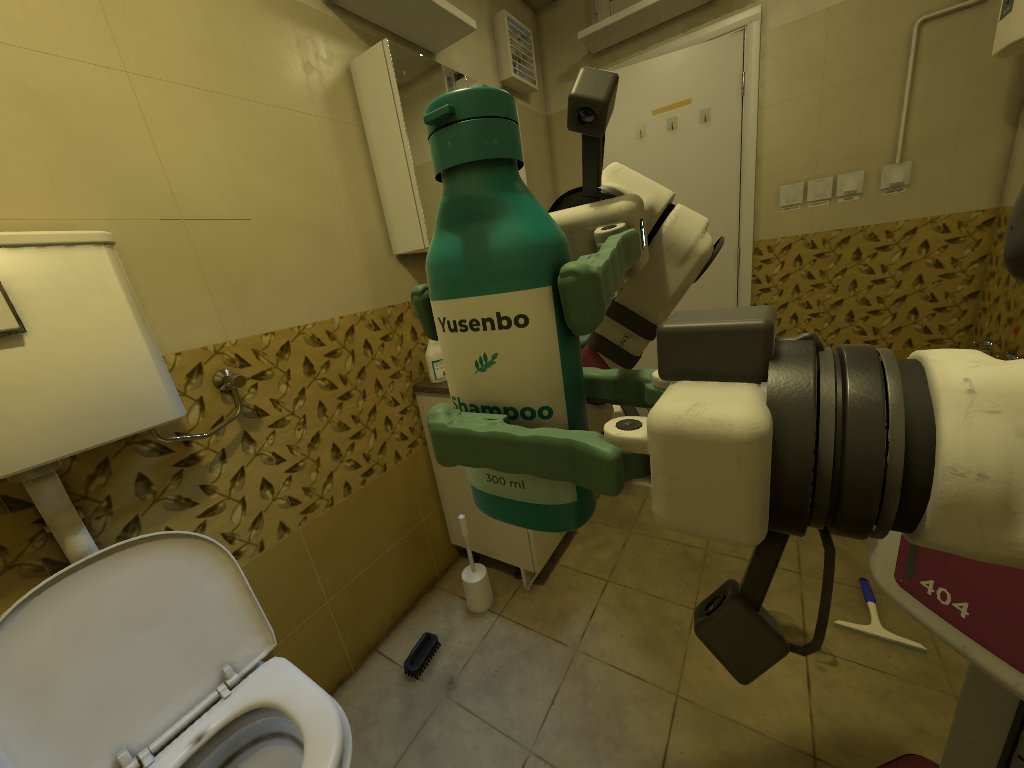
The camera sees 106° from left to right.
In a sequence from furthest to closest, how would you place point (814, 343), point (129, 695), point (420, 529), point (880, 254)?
point (880, 254) > point (420, 529) > point (129, 695) > point (814, 343)

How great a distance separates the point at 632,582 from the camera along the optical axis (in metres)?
1.44

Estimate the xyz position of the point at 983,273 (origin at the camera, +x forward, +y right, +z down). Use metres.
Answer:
(1.510, 1.852, -0.434)

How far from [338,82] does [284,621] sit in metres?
1.56

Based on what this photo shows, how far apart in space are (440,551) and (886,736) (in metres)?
1.37

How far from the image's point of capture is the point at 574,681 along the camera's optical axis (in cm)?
113.6

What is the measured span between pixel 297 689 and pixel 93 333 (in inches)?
30.93

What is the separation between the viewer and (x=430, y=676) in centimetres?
121.5

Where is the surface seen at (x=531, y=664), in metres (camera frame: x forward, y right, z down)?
(1.203, 0.061, 0.877)

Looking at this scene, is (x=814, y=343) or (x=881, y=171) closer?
(x=814, y=343)

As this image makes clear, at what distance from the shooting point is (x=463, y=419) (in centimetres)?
17.4

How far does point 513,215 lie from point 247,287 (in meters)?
1.06

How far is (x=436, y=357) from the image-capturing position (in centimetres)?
136.5

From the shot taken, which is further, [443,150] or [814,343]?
[443,150]

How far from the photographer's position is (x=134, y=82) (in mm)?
779

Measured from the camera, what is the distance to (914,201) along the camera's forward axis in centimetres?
154.3

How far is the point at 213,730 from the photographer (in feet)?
2.50

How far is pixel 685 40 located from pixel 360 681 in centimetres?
284.7

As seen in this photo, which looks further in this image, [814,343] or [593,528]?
[593,528]

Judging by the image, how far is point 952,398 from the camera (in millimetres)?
99

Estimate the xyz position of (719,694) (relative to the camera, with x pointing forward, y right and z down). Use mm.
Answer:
(1048, 566, 846)

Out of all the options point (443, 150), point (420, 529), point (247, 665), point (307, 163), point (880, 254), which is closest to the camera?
point (443, 150)

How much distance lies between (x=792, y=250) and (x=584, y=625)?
185.9cm
